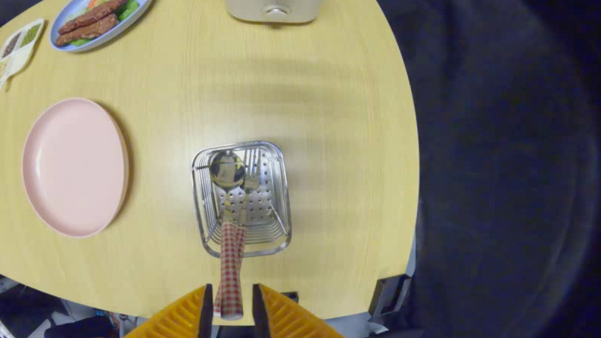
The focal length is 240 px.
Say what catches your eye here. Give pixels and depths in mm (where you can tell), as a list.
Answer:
- spoon [227,170]: 261 mm
- pale wood-grain bench [325,133]: 297 mm
- wire cutlery holder [280,194]

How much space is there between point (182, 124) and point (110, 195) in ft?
0.46

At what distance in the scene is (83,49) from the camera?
8.01 inches

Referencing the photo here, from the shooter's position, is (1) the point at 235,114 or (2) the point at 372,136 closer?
(1) the point at 235,114

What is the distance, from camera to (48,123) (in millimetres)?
198

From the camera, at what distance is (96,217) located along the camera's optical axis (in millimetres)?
230

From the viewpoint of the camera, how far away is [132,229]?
0.825 ft

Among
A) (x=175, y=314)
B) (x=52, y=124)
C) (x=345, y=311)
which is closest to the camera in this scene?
(x=175, y=314)

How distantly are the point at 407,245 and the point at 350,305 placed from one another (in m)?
0.14

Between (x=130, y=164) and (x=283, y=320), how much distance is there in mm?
276

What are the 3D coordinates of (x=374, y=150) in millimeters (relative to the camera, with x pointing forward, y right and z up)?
(311, 98, 28)

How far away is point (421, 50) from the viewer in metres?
0.48

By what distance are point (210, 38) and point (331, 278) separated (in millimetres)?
410

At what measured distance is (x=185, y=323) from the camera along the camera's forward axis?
0.08 m

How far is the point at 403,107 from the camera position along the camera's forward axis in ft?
1.05

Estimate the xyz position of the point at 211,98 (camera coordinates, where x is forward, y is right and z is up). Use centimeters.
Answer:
(27.1, -10.3, 10.1)

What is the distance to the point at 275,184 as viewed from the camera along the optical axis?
0.912 ft

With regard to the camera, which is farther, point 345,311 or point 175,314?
point 345,311
